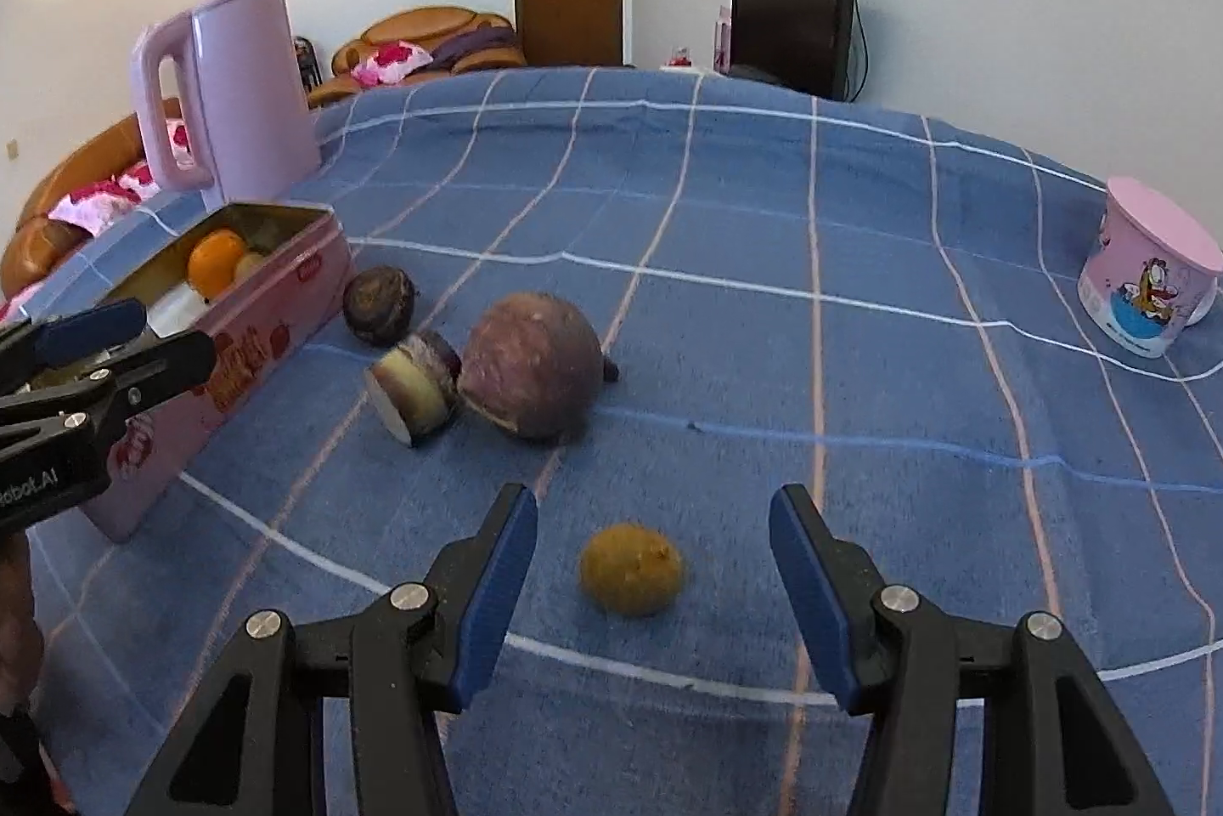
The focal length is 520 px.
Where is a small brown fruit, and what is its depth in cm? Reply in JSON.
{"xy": [632, 569], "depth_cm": 12.5}
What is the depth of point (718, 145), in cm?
34.6
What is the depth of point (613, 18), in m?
3.644
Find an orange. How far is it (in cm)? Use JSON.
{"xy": [216, 255], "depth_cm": 23.7}
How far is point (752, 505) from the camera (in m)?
0.160
